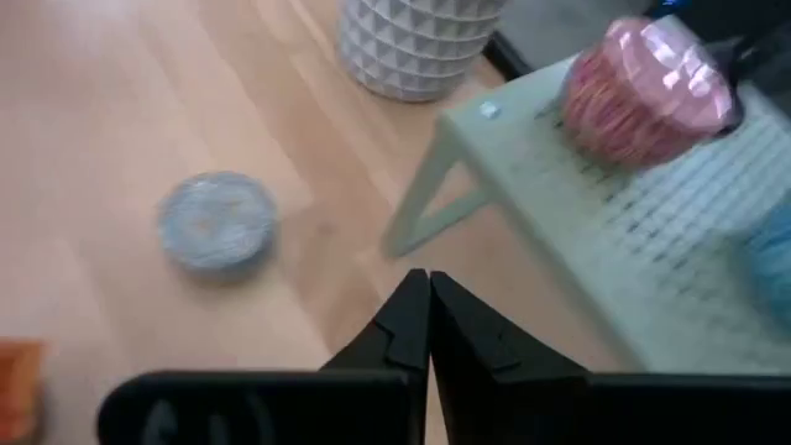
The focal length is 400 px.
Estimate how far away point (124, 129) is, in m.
0.273
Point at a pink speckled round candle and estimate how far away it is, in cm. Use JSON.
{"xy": [649, 100], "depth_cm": 15.2}
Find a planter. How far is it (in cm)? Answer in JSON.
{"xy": [410, 41], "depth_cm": 29.6}
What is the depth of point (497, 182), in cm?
16.8
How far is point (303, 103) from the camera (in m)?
0.327
